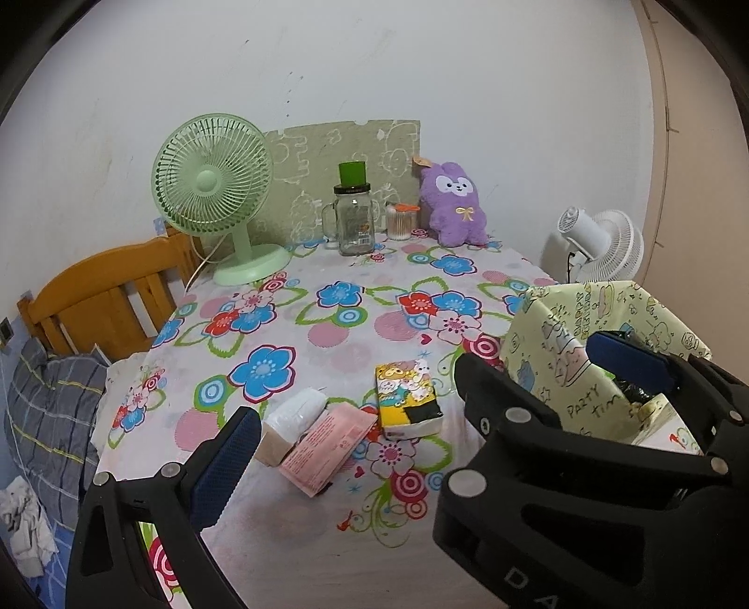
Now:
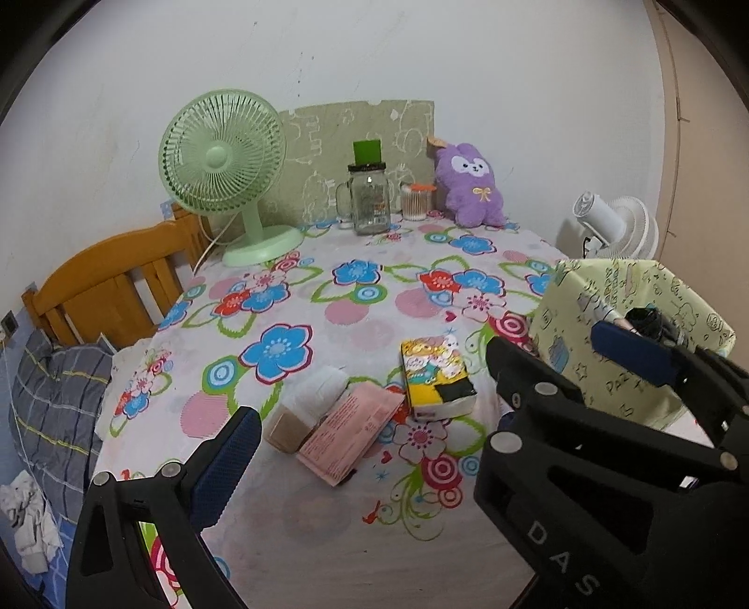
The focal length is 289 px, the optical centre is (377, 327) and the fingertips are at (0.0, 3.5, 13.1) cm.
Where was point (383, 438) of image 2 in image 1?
[356, 455]
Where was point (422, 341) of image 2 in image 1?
[394, 366]
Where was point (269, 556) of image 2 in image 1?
[254, 558]
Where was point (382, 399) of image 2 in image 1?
[356, 419]
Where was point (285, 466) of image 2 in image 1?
[270, 478]
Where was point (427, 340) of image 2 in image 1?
[399, 365]
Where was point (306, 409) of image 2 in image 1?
[287, 427]
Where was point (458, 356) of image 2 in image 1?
[428, 379]
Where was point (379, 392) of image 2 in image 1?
[355, 413]
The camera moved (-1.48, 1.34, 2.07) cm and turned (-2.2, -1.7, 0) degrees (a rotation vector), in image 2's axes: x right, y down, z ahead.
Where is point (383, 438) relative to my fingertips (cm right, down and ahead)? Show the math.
Same point in image 1: (356, 455)
Lens distortion: too large to triangulate
Depth ≈ 20.8 cm
Right of the camera ≈ 0.4 cm
Down from the camera ≈ 8.4 cm
Offset = (right, down, depth) − fingertips = (0.4, 8.4, 20.8) − (0.0, 3.5, 13.1) = (0.4, 4.9, 7.7) cm
Would closing now pinch that exact spot? no
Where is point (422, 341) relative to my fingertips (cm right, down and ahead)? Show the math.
Same point in image 1: (394, 366)
Lens distortion: small
Corrected for the turn = (394, 366) rotated by (2.2, 1.7, 0) degrees = (403, 355)
Parallax in x = 403 − 422 = -19 px
Pixels from centre = 403 − 377 = 26 px
Depth = (focal length × move right − pixels from centre × move ahead) ÷ parallax = (289 × (-1.48) − 26 × 2.07) ÷ (-19) = (-427.72 − 53.82) ÷ (-19) = -481.54 ÷ (-19) = 25.3 cm
Right of the camera = (x − centre x) × depth ÷ focal length = (422 − 377) × 25.3 ÷ 289 = 3.9 cm
Down from the camera = (y − centre y) × depth ÷ focal length = (341 − 327) × 25.3 ÷ 289 = 1.2 cm
Offset = (right, down, depth) − fingertips = (3.9, 1.2, 25.3) − (0.0, 3.5, 13.1) = (3.9, -2.3, 12.2) cm
Would closing now pinch that exact spot? no
